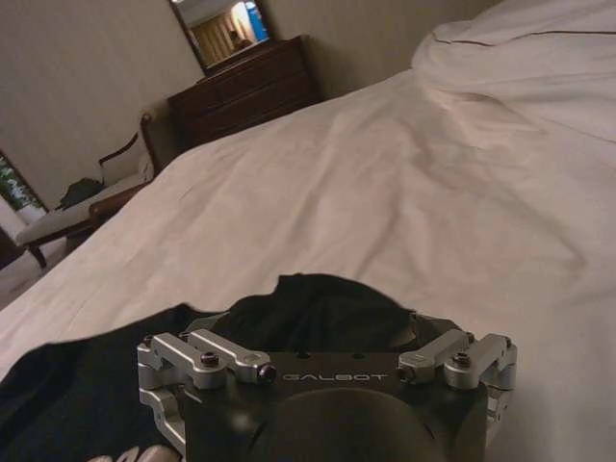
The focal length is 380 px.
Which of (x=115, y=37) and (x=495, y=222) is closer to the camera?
(x=495, y=222)

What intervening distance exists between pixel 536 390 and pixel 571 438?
0.03 meters

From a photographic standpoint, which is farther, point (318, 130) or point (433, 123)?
point (318, 130)

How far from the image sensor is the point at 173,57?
3.12m

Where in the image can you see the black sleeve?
(319, 294)

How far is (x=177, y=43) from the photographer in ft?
10.07

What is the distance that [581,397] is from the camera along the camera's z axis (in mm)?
214

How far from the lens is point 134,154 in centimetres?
349.6

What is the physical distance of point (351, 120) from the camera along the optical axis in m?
0.90

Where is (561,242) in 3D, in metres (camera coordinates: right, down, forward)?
(0.235, 0.008, 0.340)

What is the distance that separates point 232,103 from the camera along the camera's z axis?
2.84m

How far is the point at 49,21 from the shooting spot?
304.5 centimetres

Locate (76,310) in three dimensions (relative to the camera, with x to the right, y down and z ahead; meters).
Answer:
(-0.369, 0.126, 0.606)

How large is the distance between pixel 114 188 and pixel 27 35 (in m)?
1.41

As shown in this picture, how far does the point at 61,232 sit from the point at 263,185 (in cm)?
317.1

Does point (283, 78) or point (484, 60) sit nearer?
point (484, 60)

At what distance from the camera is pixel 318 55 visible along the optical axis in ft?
10.01

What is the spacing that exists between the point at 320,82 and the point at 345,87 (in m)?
0.21

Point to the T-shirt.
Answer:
(86,384)
